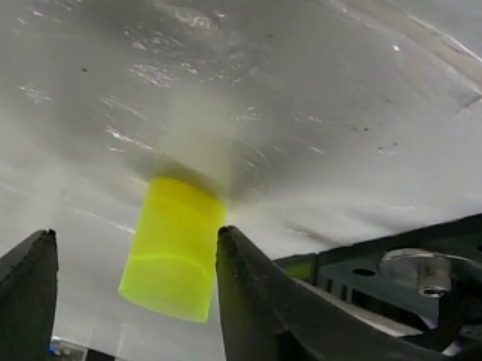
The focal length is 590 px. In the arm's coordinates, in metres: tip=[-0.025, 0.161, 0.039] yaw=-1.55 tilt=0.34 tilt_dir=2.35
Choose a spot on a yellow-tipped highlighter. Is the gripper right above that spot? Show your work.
Yellow-tipped highlighter: at (170, 269)
Going straight down, the gripper lands at: (156, 167)
Gap right in the image: about 0.009 m
Gap up in the image: about -0.006 m
Image right, in the arm's axes = (cos(yaw), sin(yaw)) = (cos(-1.55), sin(-1.55)) = (0.021, -1.000)
Image up, in the arm's axes = (-sin(yaw), cos(yaw)) = (1.000, 0.021)
Move = gap right * image right + gap up * image up = 0.009 * (0.021, -1.000) + (-0.006) * (1.000, 0.021) = (-0.006, -0.009) m
Target = tip + move = (-0.025, 0.161) + (-0.006, -0.009) = (-0.031, 0.152) m
Distance to move = sqrt((-0.006)^2 + (-0.009)^2) = 0.011 m
Lined up (within 0.02 m)? 0.011 < 0.02, so yes
